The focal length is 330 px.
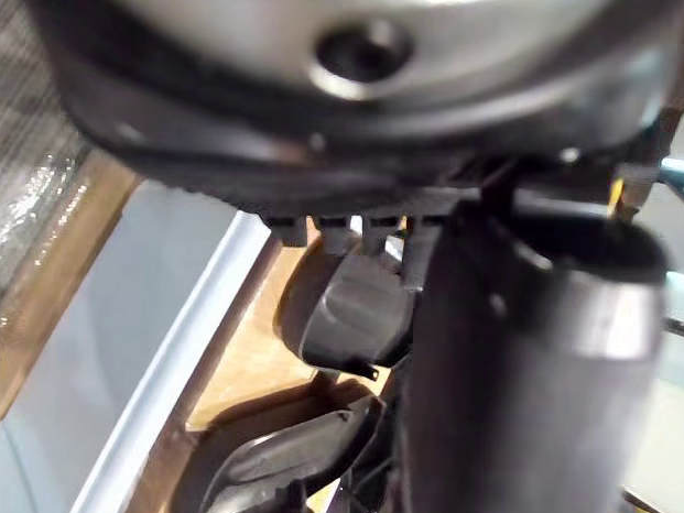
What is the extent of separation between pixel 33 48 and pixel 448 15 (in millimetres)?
797

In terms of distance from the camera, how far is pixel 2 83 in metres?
0.544

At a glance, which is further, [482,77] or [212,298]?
[212,298]

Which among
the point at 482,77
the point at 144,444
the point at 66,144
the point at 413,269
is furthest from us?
the point at 66,144

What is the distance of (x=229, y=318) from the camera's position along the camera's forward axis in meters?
0.301

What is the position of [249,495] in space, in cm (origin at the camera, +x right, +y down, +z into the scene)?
(-9.9, 25.6, 34.3)

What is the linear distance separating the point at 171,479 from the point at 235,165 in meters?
0.378

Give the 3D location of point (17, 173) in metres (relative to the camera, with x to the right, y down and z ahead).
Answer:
(-0.563, -0.143, 0.594)

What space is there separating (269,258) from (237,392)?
0.467 ft

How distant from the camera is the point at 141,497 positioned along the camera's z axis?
1.026 ft

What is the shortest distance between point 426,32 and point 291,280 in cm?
30.1

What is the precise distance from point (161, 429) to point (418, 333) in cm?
33.5

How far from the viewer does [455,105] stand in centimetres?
4.3

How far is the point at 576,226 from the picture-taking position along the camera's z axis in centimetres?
4.6

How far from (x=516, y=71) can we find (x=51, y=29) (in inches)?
2.28

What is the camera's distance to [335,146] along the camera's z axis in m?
0.048

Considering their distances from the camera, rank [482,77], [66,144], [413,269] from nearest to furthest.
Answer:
[482,77]
[413,269]
[66,144]

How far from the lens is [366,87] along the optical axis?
44 millimetres

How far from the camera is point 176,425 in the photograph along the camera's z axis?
1.002 feet

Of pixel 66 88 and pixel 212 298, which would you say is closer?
pixel 66 88

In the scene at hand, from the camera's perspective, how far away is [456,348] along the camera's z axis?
0.165 feet

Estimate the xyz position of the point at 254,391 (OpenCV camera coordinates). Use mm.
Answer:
(-92, 144, 346)

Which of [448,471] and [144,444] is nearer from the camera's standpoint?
[448,471]
